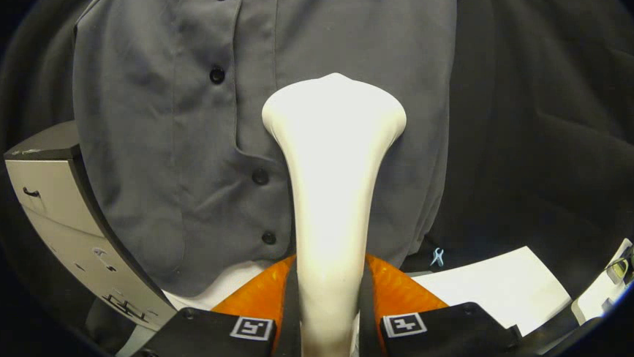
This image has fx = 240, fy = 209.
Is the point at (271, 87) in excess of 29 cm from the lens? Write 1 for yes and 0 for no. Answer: 0
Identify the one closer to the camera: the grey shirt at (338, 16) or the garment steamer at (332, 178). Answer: The garment steamer
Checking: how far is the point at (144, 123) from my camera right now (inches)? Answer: About 8.0 in
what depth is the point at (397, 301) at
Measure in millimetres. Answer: About 86 mm
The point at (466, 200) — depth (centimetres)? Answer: About 99.2 cm
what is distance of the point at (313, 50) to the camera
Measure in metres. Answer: About 0.187 m
